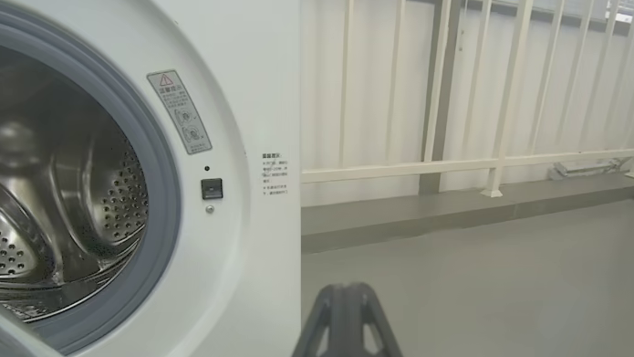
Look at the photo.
- How far does the camera sit from the surface at <556, 122>?
- approx. 170.8 cm
- How far does the camera sit from the surface at <96, 87>?
- approx. 40.0 cm
- How far does the camera sit from the surface at <561, 299>?
- approx. 112.6 cm
- How far does the camera sit from the surface at <478, 122>?
- approx. 159.2 cm
- How far does the camera sit from the surface at <211, 24>?
- approx. 41.7 cm
- How far does the camera sit from the surface at <512, 188>?
- approx. 176.0 cm
- Now find how far the surface at <211, 24> is from the surface at <556, 122>.
- approx. 164.2 cm
